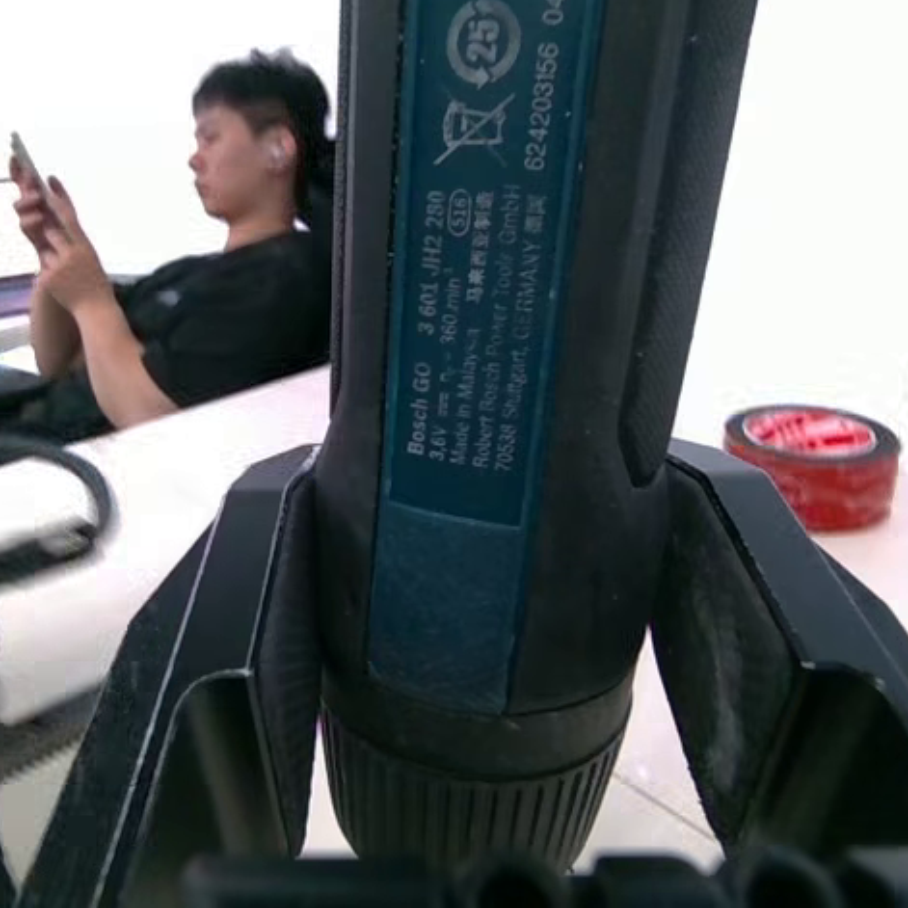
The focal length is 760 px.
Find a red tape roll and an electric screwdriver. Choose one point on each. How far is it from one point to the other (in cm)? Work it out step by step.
Red tape roll: pixel (831, 459), depth ≈ 48.3 cm
Electric screwdriver: pixel (531, 166), depth ≈ 5.9 cm
Gap in the image plane ≈ 26.7 cm
Depth gap = 48.3 - 5.9 = 42.4 cm
Straight-line distance = sqrt(gap in the image plane^2 + depth gap^2) = sqrt(26.7^2 + 42.4^2) = 50.1 cm
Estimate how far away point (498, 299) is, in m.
0.06
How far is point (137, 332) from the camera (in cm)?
99.7
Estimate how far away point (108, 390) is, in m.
0.96
